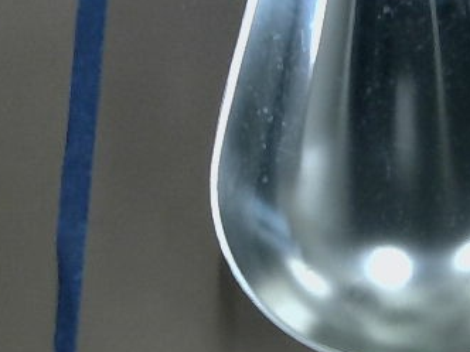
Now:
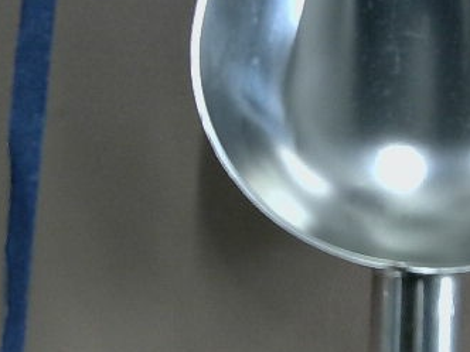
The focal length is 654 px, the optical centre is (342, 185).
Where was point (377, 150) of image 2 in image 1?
[371, 250]
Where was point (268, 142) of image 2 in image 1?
[276, 254]
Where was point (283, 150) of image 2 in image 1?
[290, 259]
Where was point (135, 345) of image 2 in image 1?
out of view
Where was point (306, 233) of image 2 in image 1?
[307, 337]
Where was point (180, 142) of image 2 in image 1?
[203, 243]
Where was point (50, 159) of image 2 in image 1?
[92, 260]
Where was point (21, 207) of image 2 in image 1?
[68, 302]
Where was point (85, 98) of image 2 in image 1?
[122, 207]
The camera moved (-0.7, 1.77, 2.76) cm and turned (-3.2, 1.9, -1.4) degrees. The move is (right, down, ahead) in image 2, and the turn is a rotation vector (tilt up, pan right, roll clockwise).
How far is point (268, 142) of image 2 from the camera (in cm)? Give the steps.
In image 1: (276, 254)
Lens distortion: small
With the camera's turn undone = (276, 254) rotated by (3.2, -1.9, 1.4) degrees = (253, 216)
Disparity in y = 216 - 142 = 74 px
Pixels from centre = 216 - 185 = 31 px
Depth = (focal length · move down - pixels from centre · move ahead) / disparity = (654 · 1.77 - 31 · 2.76) / 74 = (1157.58 - 85.56) / 74 = 1072.02 / 74 = 14.5 cm
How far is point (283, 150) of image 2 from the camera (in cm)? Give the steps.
In image 1: (290, 259)
Lens distortion: small
With the camera's turn undone = (290, 259) rotated by (3.2, -1.9, 1.4) degrees = (267, 221)
Disparity in y = 221 - 150 = 71 px
Pixels from centre = 221 - 185 = 36 px
Depth = (focal length · move down - pixels from centre · move ahead) / disparity = (654 · 1.77 - 36 · 2.76) / 71 = (1157.58 - 99.36) / 71 = 1058.22 / 71 = 14.9 cm
